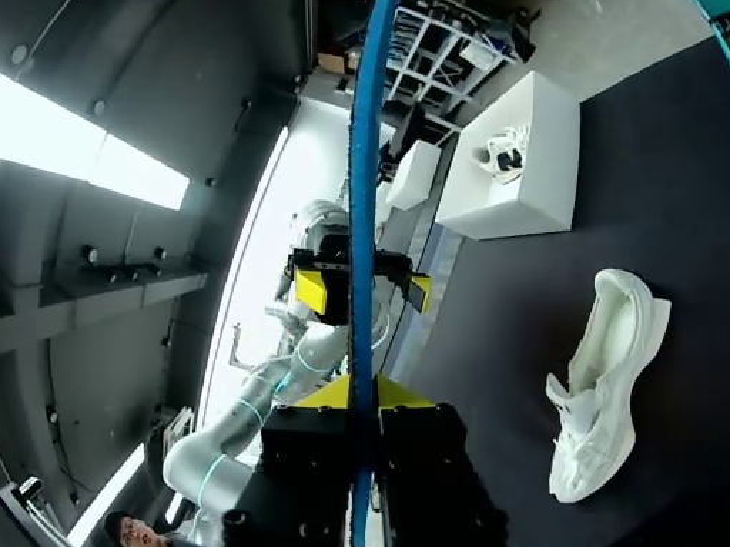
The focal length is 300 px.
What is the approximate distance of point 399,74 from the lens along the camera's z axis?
11.563ft

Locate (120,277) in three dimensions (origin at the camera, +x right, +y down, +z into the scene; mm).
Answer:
(-2604, 56, 2411)

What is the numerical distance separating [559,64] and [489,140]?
2.061m

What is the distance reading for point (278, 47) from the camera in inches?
136.04

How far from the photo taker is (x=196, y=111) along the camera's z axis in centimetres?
301.0

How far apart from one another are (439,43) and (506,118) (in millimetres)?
3712

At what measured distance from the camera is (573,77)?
1.411 m

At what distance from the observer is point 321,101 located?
4482mm

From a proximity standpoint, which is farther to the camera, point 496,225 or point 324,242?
point 496,225

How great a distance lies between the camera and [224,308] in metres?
4.582

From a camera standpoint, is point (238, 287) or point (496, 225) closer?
point (496, 225)

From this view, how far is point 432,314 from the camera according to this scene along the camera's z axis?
0.962 meters

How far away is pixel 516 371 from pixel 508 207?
0.986 feet

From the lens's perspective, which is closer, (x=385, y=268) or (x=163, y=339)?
(x=385, y=268)

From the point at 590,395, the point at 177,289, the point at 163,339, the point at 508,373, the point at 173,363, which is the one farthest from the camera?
the point at 173,363

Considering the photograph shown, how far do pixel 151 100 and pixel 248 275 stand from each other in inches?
124.24

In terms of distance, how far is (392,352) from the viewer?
4.025 feet

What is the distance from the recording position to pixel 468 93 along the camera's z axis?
11.718ft

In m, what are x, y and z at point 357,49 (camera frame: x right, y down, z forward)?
(-0.103, -2.893, 3.077)

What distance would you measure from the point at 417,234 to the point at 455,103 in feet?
11.291

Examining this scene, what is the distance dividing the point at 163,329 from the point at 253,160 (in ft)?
10.606

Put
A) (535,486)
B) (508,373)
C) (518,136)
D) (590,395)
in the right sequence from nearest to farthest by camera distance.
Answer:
(590,395), (535,486), (508,373), (518,136)

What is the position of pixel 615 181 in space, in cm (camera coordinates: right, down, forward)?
(41.7, -15.0, 35.1)
